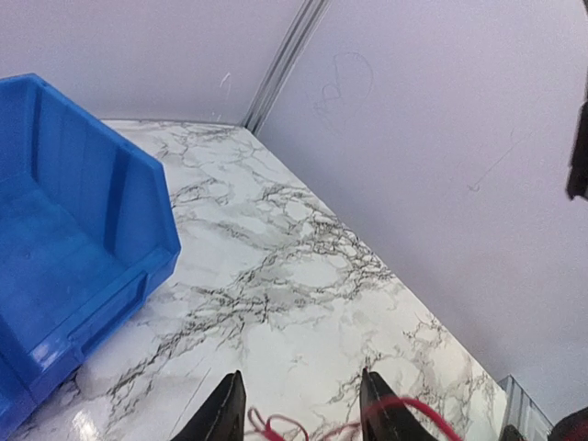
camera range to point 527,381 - 385 mm
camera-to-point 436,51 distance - 413 mm
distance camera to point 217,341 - 242 mm
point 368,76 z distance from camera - 497 mm
